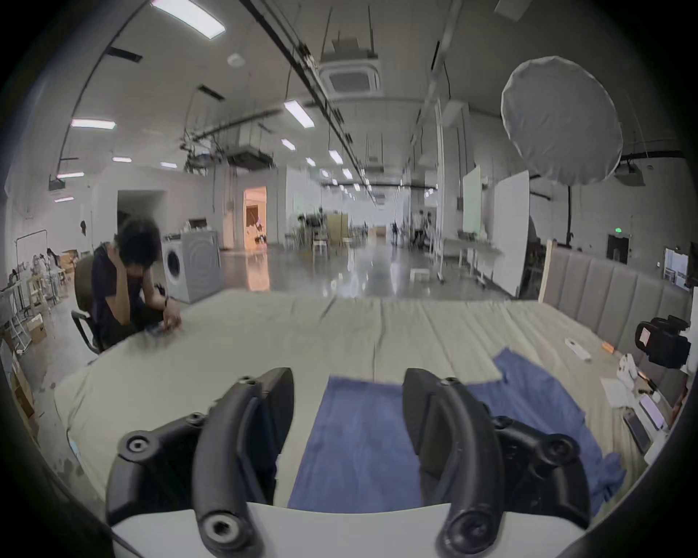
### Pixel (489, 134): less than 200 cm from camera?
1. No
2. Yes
1

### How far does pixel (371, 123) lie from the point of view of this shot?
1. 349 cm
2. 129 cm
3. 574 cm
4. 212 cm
3

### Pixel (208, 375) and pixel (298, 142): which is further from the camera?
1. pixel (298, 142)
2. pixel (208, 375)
1

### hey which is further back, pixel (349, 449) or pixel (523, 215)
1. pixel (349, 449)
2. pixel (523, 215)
2

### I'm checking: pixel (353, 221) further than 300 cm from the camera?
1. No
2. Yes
2

